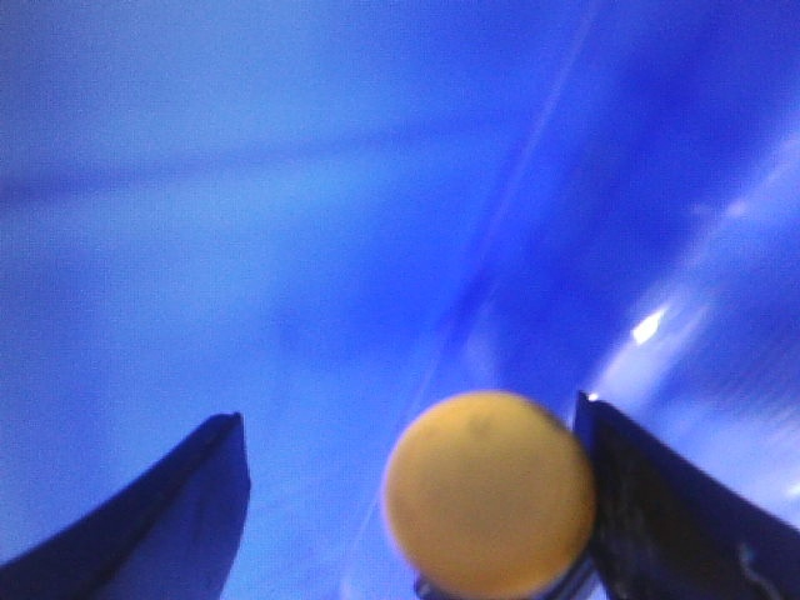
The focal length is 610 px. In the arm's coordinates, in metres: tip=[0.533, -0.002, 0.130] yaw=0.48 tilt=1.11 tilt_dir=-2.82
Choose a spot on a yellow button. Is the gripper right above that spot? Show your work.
Yellow button: pixel (486, 493)
Going straight down, the gripper lands at: (411, 454)
Gap right in the image ~ 0.018 m
Gap up in the image ~ 0.001 m
Image right, in the arm's axes = (cos(yaw), sin(yaw)) = (cos(0.48), sin(0.48)) = (0.887, 0.462)
Image up, in the arm's axes = (-sin(yaw), cos(yaw)) = (-0.462, 0.887)
Move = gap right * image right + gap up * image up = 0.018 * (0.887, 0.462) + 0.001 * (-0.462, 0.887) = (0.016, 0.009) m
Goal = tip + move = (0.533, -0.002) + (0.016, 0.009) = (0.549, 0.007) m
Distance to move = sqrt(0.016**2 + 0.009**2) = 0.018 m
Lined up (within 0.02 m)? 0.018 < 0.02, so yes
